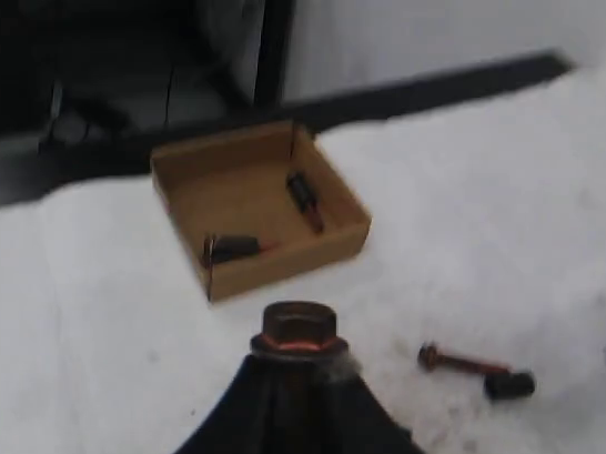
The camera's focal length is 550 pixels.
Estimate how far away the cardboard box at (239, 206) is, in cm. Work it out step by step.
Physical size ≈ 15.9 cm
Opposite edges: (178, 227), (337, 175)
Apparent size = √((337 − 178)² + (227 − 175)²) = 167 px
Distance from the camera = focal length × physical size ÷ apparent size = 550 × 15.9 ÷ 167 = 52.4 cm
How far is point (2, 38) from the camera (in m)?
1.507
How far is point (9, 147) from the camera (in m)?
1.670
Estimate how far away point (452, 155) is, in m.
0.639
